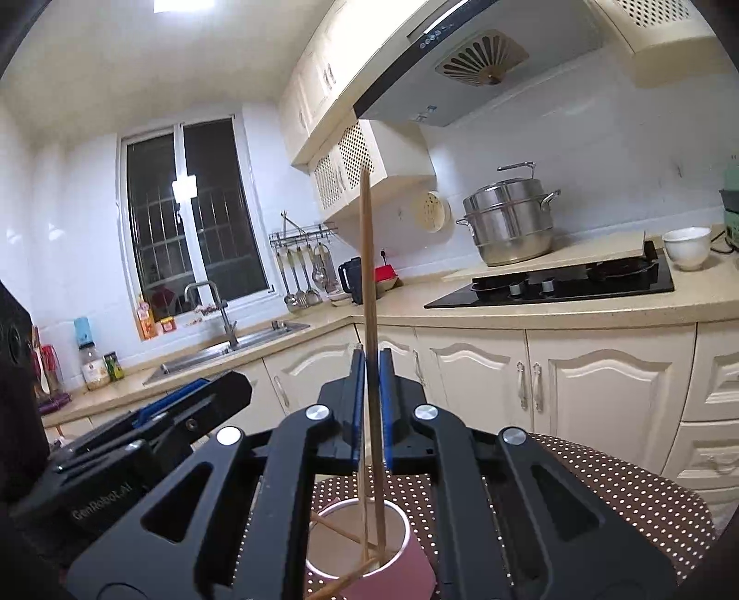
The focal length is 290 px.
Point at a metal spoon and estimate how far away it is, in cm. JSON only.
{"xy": [299, 294], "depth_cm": 167.6}
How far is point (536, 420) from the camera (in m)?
0.577
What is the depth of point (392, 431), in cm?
7.2
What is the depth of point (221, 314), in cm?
133.2
